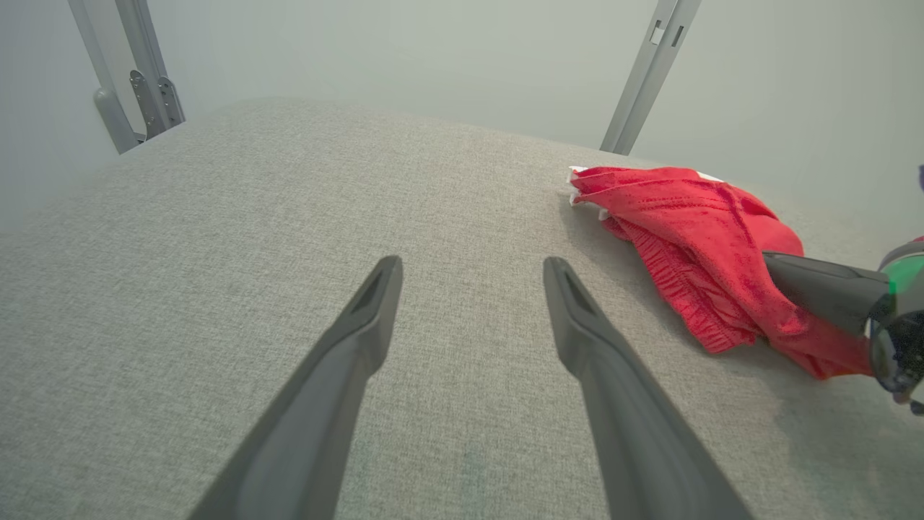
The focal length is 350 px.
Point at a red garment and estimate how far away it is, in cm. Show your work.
Pixel: (701, 228)
Endpoints: (642, 169), (826, 377)
Apparent span = sqrt((826 - 642)^2 + (377 - 169)^2) = 278 px
Actual span ≈ 16.5 cm
Depth = focal length * actual span / apparent span = 350 * 16.5 / 278 = 20.8 cm
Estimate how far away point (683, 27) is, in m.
0.604
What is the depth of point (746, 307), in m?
0.185
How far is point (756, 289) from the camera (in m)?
0.183
